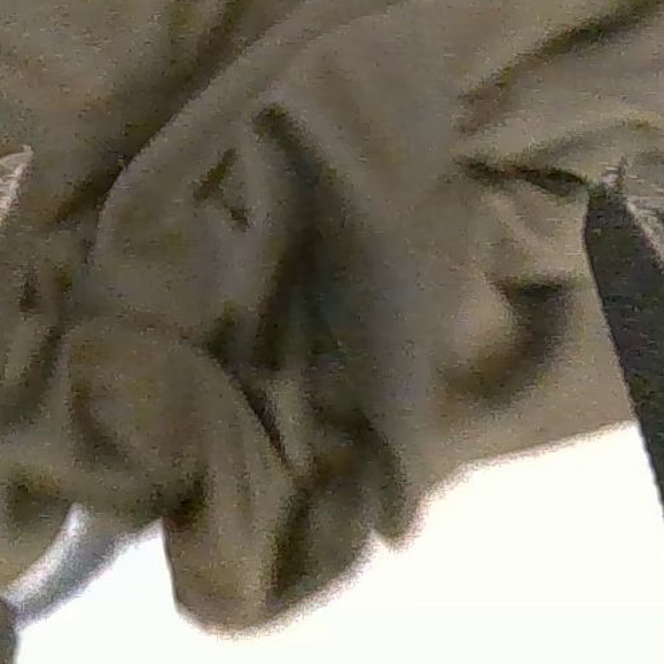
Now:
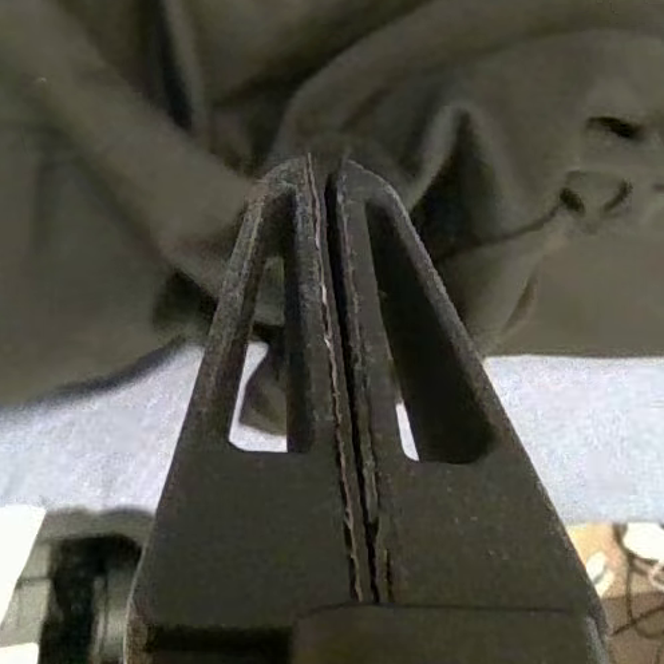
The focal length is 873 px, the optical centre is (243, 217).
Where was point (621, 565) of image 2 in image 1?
out of view
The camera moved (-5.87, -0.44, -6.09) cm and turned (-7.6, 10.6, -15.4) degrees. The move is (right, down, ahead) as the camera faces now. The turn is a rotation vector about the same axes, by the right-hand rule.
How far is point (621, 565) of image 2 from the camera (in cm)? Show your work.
Same point in image 1: out of view, so can't triangulate
Estimated depth ≈ 113.0 cm
